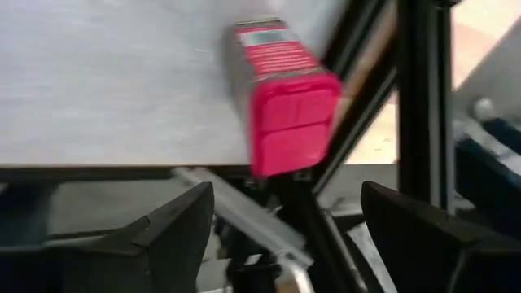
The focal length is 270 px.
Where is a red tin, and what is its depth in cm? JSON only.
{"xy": [281, 90], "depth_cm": 13.3}
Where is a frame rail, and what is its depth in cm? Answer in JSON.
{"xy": [423, 97], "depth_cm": 15.1}
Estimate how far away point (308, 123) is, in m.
0.151
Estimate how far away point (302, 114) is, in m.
0.145
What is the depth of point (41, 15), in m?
0.147
